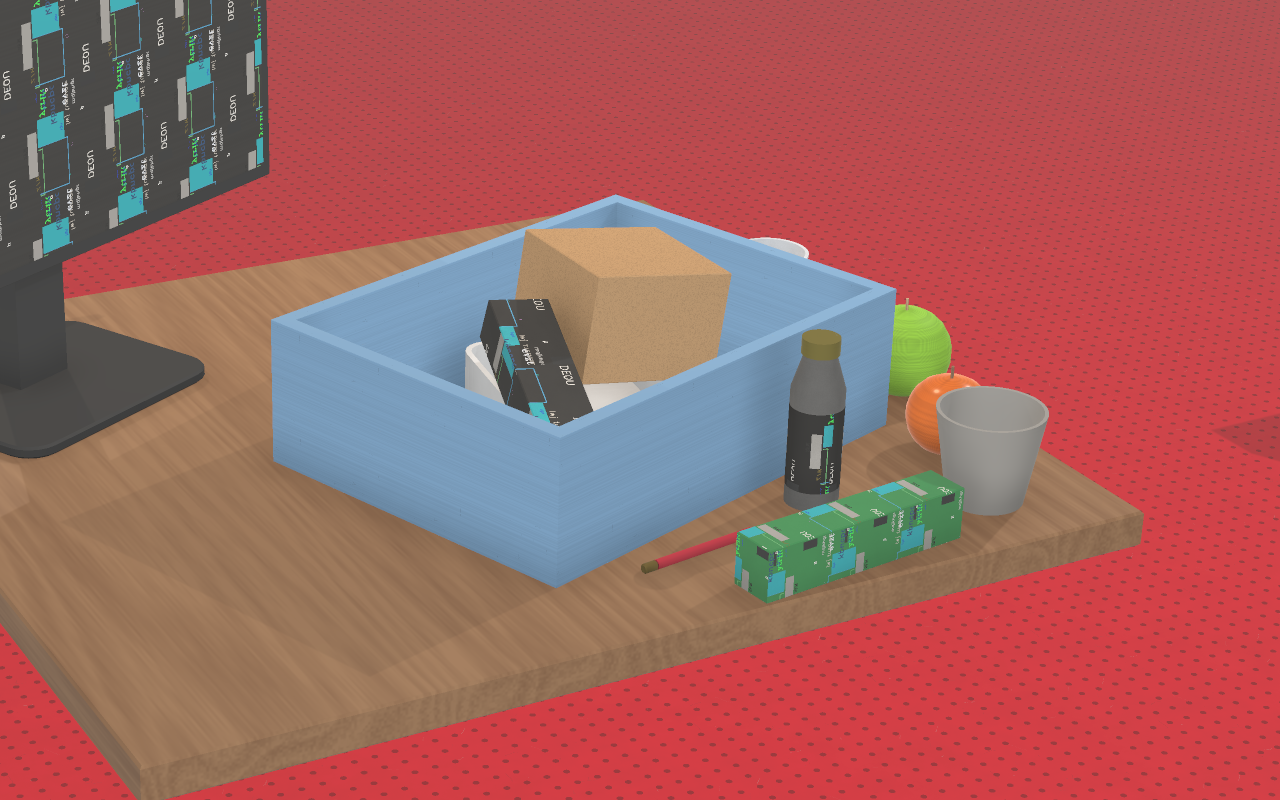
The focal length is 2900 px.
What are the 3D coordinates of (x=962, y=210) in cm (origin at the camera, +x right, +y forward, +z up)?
(51.6, 463.4, 30.3)

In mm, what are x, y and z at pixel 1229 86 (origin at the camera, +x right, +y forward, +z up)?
(1074, 5277, 571)

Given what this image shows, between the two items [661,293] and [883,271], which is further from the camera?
[883,271]

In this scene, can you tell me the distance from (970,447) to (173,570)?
60.3 cm

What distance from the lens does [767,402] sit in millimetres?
2230

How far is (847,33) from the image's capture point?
5.49 meters

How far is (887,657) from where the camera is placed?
10.804ft

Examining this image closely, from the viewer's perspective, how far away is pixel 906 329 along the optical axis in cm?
238.4

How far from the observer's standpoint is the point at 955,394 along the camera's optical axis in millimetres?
2251

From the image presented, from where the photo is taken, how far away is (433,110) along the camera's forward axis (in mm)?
4992

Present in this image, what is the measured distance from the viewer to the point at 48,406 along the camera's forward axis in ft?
7.62

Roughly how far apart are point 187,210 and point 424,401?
8.076 feet

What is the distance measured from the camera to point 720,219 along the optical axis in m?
4.56

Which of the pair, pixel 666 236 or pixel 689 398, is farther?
pixel 666 236

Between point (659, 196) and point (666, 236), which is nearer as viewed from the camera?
point (666, 236)

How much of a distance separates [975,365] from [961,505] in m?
1.91

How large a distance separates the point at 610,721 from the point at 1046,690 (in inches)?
19.53
